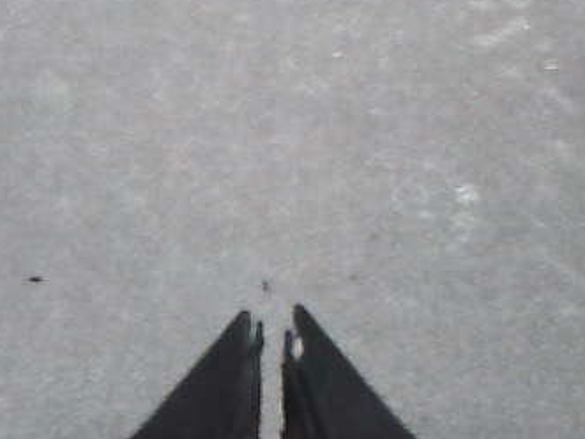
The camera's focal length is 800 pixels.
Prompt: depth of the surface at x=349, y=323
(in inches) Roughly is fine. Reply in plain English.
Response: The range from the camera to the surface at x=349, y=323 is 10 inches.

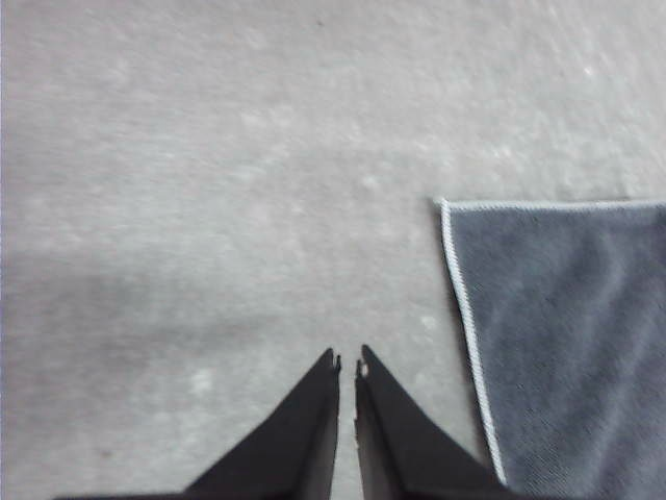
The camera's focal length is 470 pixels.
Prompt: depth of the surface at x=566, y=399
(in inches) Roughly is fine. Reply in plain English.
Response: The range from the camera to the surface at x=566, y=399 is 11 inches.

